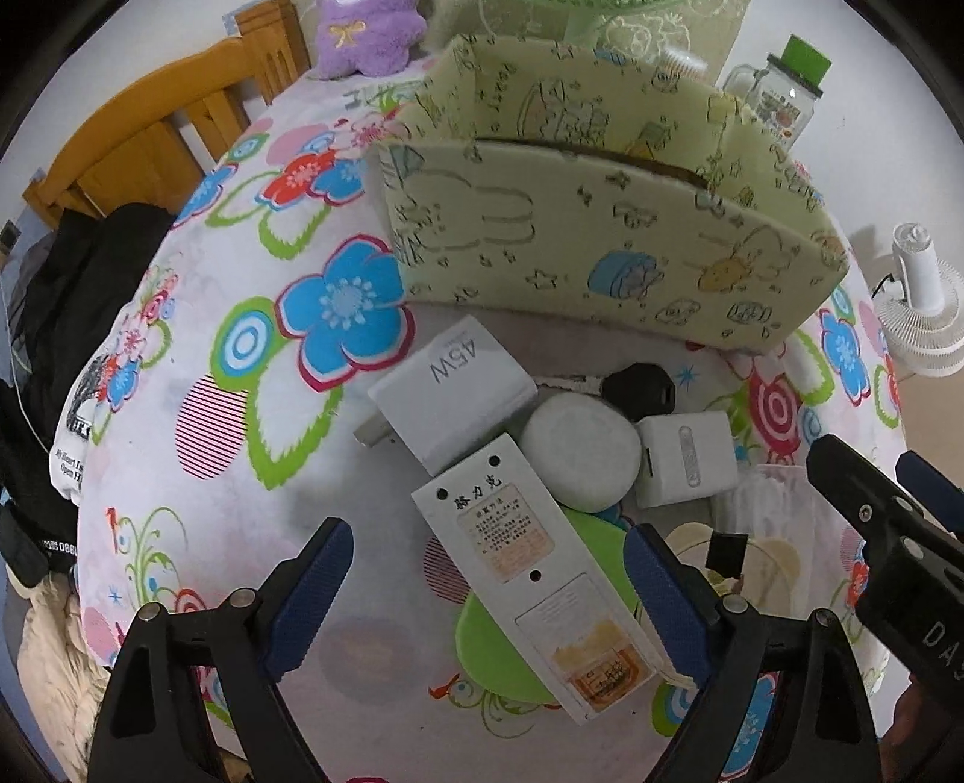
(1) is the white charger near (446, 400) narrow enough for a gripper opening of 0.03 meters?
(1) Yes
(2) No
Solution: (2)
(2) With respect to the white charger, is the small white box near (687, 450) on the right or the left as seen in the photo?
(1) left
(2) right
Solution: (2)
